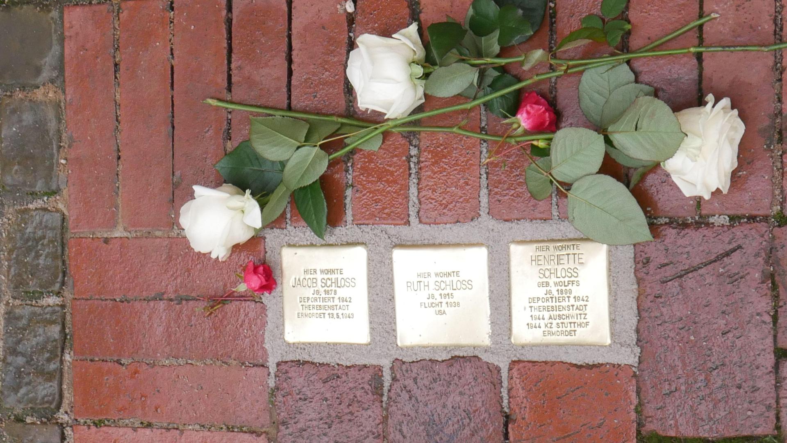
Is the weathered brick at <89, 118> small enough across to fit a 10 cm opening? (yes/no)
Answer: yes
How far should the jaws open to grab the brass memorial plaque at <560, 292> (centimetres)?
Answer: approx. 9.4 cm
Measure the width of the green leaf cluster at <618, 139> from the image. Use centimetres.
Answer: approx. 10.7 cm
I'm trying to tell which is farther from the camera, the rose stem at <452, 108> or the weathered brick at <89, 118>.
Answer: the weathered brick
Measure longest side of the white rose bloom at <707, 148>. Use centimetres.
Answer: approx. 8.8 cm
How far does the green leaf cluster at <618, 139> lie from the point of view of this shot (centimetres)?
Answer: approx. 57.9 cm
Which object, the white rose bloom at <707, 148> or the thorny stem at <368, 124>, has more distance to the camera?
Answer: the thorny stem
